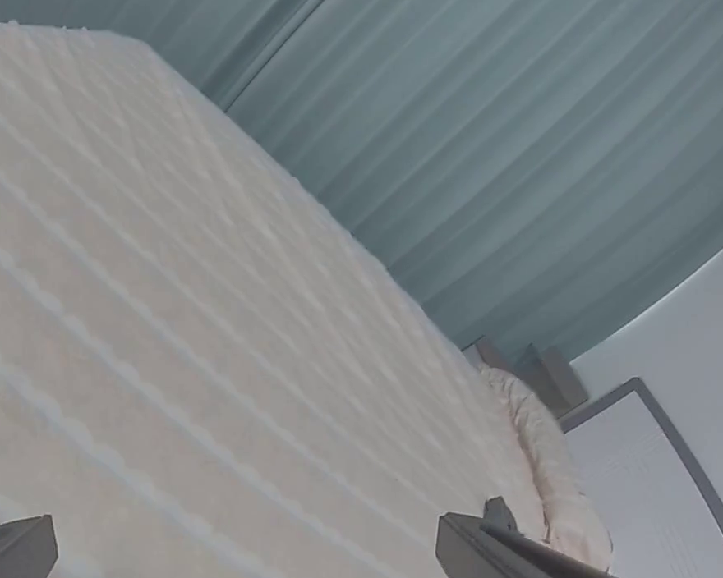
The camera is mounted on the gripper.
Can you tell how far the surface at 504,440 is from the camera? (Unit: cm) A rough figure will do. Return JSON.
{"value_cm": 112}
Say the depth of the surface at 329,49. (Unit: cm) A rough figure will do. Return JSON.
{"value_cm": 127}
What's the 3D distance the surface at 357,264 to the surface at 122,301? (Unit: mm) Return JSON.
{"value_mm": 764}
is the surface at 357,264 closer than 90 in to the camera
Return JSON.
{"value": true}
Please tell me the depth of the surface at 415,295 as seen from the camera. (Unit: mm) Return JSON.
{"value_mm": 1653}
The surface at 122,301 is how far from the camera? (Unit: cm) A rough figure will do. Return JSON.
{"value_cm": 35}
